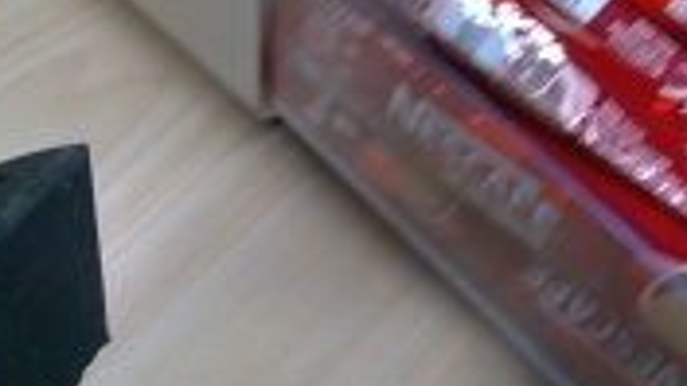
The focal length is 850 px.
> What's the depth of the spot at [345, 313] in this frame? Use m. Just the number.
0.198
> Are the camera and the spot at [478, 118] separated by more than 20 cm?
No
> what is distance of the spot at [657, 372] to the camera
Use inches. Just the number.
5.9
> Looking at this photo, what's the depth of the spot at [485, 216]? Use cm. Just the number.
16.1
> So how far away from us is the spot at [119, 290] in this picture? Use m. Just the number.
0.197
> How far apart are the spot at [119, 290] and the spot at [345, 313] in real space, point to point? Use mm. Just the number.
51
